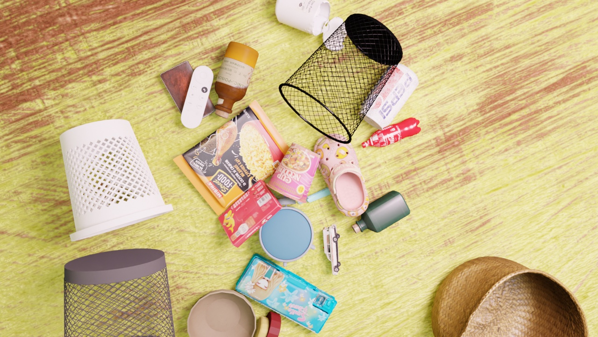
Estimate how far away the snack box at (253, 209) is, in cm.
93.8
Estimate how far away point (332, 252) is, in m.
0.981
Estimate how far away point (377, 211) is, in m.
0.961
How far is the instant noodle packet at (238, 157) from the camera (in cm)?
94.9
